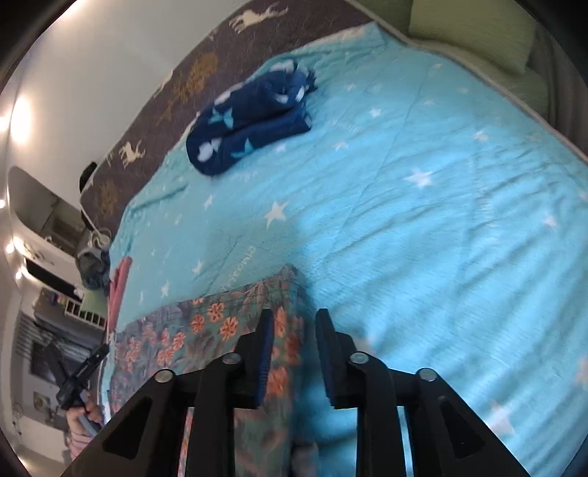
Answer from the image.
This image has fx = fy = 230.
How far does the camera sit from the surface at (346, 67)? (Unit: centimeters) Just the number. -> 41.7
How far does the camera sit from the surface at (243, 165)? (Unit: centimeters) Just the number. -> 29.4
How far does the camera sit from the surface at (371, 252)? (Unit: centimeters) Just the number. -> 14.7
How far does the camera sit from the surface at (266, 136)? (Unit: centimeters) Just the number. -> 27.6
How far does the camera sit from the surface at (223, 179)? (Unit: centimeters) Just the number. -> 31.0
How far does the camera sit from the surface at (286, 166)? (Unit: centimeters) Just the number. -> 24.4
